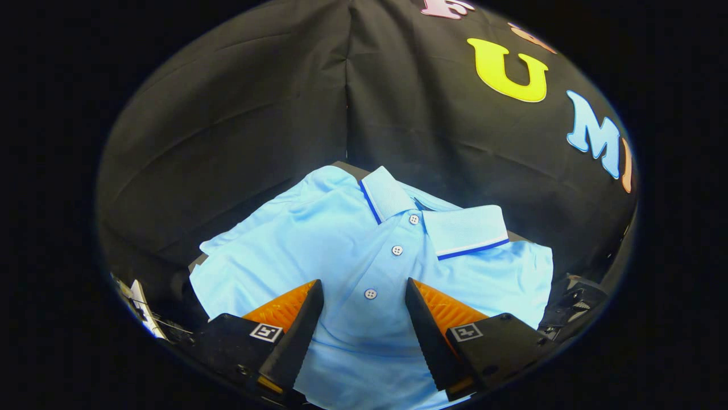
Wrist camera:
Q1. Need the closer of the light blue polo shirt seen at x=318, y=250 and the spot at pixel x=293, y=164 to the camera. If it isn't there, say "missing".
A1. the light blue polo shirt seen at x=318, y=250

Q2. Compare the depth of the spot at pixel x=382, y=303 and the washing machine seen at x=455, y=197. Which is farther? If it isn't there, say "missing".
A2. missing

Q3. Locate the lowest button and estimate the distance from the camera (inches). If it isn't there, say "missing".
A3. x=371, y=294, 5.0 inches

